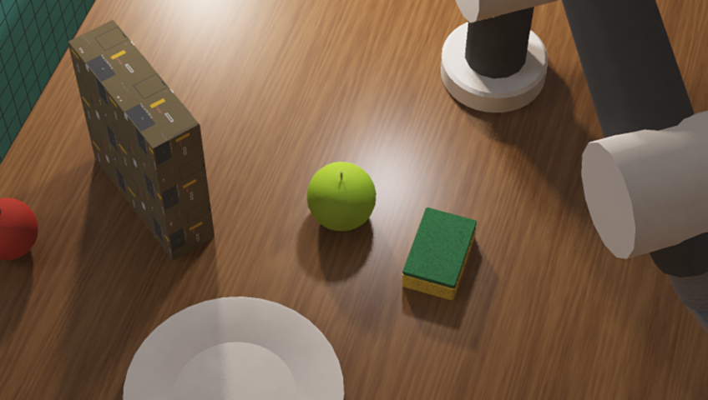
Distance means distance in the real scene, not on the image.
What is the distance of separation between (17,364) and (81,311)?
0.292 ft

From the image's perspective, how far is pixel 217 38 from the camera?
1778 mm

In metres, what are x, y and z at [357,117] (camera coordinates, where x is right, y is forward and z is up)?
(0.004, 1.707, 0.097)

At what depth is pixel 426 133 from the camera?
1694 mm

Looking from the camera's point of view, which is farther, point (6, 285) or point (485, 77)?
point (485, 77)

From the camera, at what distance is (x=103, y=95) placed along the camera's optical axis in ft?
4.878

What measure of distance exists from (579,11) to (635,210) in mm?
196

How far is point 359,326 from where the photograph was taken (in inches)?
60.76

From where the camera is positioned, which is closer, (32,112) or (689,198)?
(689,198)

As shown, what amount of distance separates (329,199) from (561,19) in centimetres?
43.5

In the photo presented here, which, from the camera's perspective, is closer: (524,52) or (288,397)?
(288,397)

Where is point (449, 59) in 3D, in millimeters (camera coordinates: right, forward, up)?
(114, 1715, 167)

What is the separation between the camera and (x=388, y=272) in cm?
158.2

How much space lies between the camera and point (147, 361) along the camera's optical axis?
59.10 inches

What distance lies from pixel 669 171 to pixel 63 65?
894 millimetres

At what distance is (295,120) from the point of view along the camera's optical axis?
5.592 ft

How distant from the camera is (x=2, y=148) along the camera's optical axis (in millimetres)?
2227
